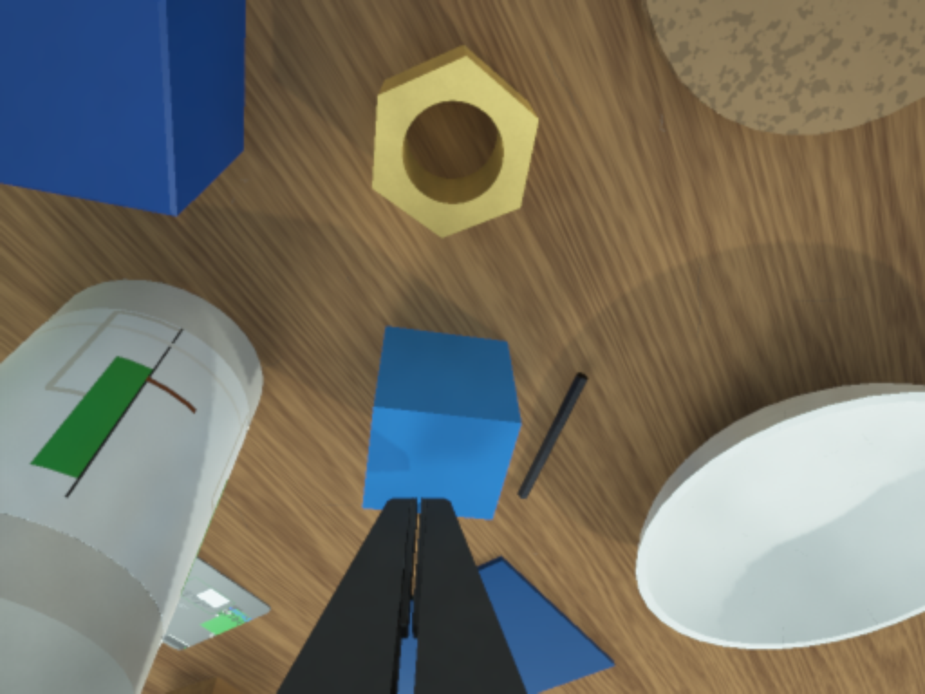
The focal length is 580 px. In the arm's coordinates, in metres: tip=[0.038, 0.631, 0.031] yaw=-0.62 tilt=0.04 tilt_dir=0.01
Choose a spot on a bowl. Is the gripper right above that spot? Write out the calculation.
Bowl: at (795, 523)
Where the gripper would land: (420, 483)
Gap right in the picture: about 0.132 m
Gap up in the picture: about -0.058 m
Picture right, in the arm's axes = (cos(yaw), sin(yaw)) = (cos(-0.62), sin(-0.62)) = (0.814, -0.581)
Picture up, in the arm's axes = (-sin(yaw), cos(yaw)) = (0.581, 0.814)
Move = gap right * picture right + gap up * picture up = 0.132 * (0.814, -0.581) + (-0.058) * (0.581, 0.814) = (0.074, -0.124) m
New position = tip + move = (0.038, 0.631) + (0.074, -0.124) = (0.112, 0.507) m
Distance to move = sqrt(0.074^2 + (-0.124)^2) = 0.144 m
Lined up (within 0.02 m)? 0.144 >= 0.02, so no
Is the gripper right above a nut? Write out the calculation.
Nut: at (467, 192)
Where the gripper would land: (420, 483)
Gap right in the picture: about 0.012 m
Gap up in the picture: about 0.068 m
Picture right, in the arm's axes = (cos(yaw), sin(yaw)) = (cos(-0.62), sin(-0.62)) = (0.814, -0.581)
Picture up, in the arm's axes = (-sin(yaw), cos(yaw)) = (0.581, 0.814)
Move = gap right * picture right + gap up * picture up = 0.012 * (0.814, -0.581) + 0.068 * (0.581, 0.814) = (0.049, 0.048) m
New position = tip + move = (0.038, 0.631) + (0.049, 0.048) = (0.087, 0.679) m
Distance to move = sqrt(0.049^2 + 0.048^2) = 0.069 m
Lined up (within 0.02 m)? 0.069 >= 0.02, so no
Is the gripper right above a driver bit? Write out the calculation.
Driver bit: at (553, 434)
Where the gripper would land: (420, 483)
Gap right in the picture: about 0.040 m
Gap up in the picture: about -0.013 m (measured parallel to the ground, though from here the point appears above the landing spot)
Picture right, in the arm's axes = (cos(yaw), sin(yaw)) = (cos(-0.62), sin(-0.62)) = (0.814, -0.581)
Picture up, in the arm's axes = (-sin(yaw), cos(yaw)) = (0.581, 0.814)
Move = gap right * picture right + gap up * picture up = 0.040 * (0.814, -0.581) + (-0.013) * (0.581, 0.814) = (0.025, -0.034) m
New position = tip + move = (0.038, 0.631) + (0.025, -0.034) = (0.063, 0.597) m
Distance to move = sqrt(0.025^2 + (-0.034)^2) = 0.042 m
Lined up (within 0.02 m)? 0.042 >= 0.02, so no
